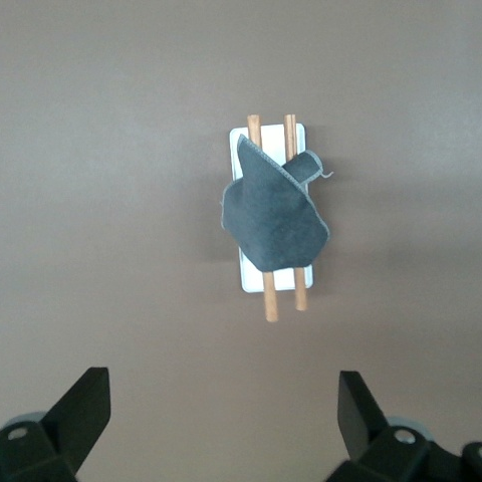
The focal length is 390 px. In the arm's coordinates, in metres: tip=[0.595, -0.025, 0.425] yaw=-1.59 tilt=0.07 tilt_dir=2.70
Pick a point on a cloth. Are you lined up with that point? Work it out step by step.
Cloth: pixel (270, 215)
Going straight down, the gripper lands at: (248, 258)
Gap right in the picture ~ 0.027 m
Gap up in the picture ~ 0.054 m
Picture right, in the arm's axes = (cos(yaw), sin(yaw)) = (cos(-1.59), sin(-1.59)) = (-0.019, -1.000)
Picture up, in the arm's axes = (-sin(yaw), cos(yaw)) = (1.000, -0.019)
Move = gap right * picture right + gap up * picture up = 0.027 * (-0.019, -1.000) + 0.054 * (1.000, -0.019) = (0.053, -0.028) m
New position = tip + move = (0.595, -0.025) + (0.053, -0.028) = (0.648, -0.053) m
Length of the move = sqrt(0.053**2 + (-0.028)**2) = 0.060 m
Lined up (within 0.02 m)? 0.060 >= 0.02, so no
